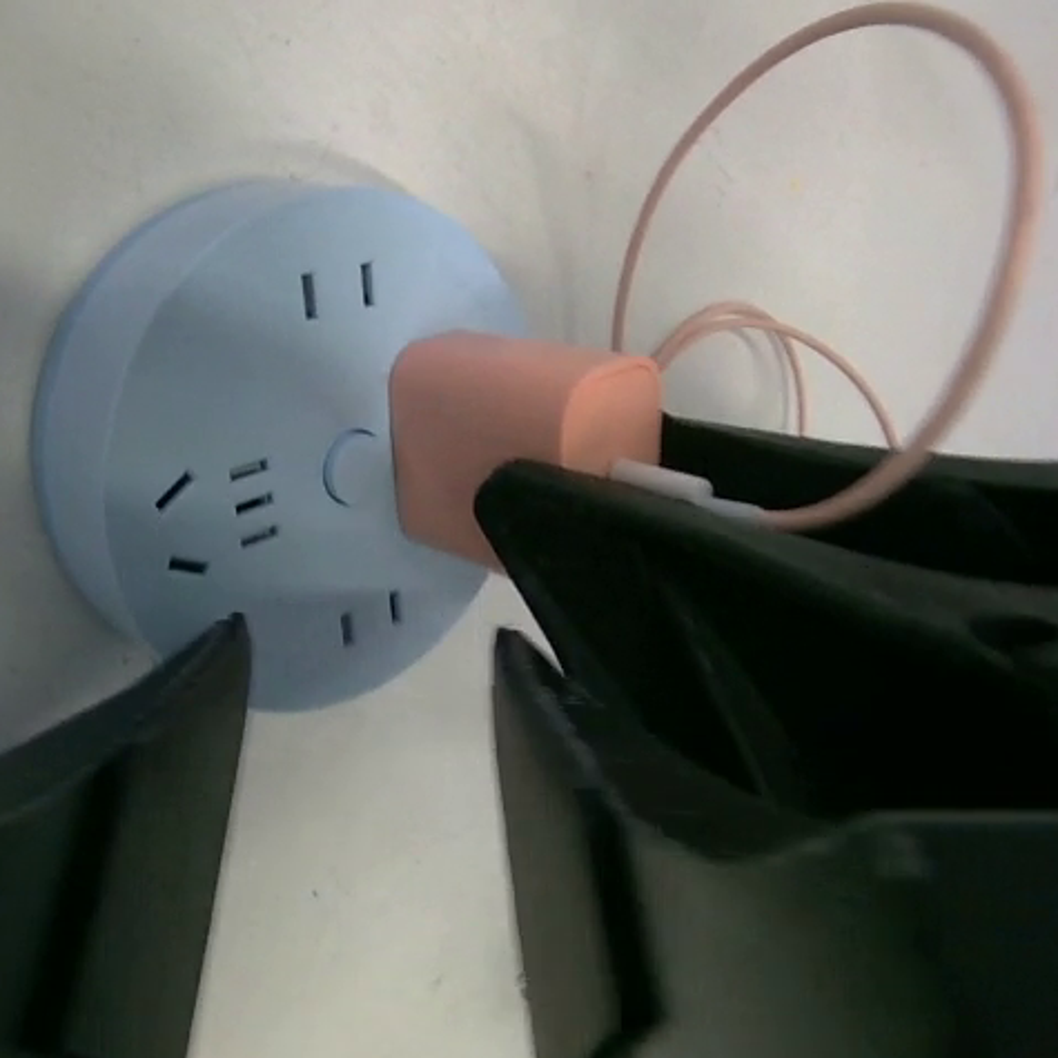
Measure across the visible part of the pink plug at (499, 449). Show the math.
Real size ≈ 4.9 cm
Edge pixels: (395, 449), (658, 449)
Size in the image = 658 - 395 = 263 px
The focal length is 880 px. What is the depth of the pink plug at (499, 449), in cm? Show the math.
Depth = focal length × real size / size in the image = 880 × 4.9 / 263 = 16.4 cm
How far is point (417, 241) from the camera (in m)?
0.164
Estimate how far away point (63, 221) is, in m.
0.147
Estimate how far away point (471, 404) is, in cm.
15.5
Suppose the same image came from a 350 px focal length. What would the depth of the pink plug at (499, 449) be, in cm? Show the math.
Depth = focal length × real size / size in the image = 350 × 4.9 / 263 = 6.5 cm
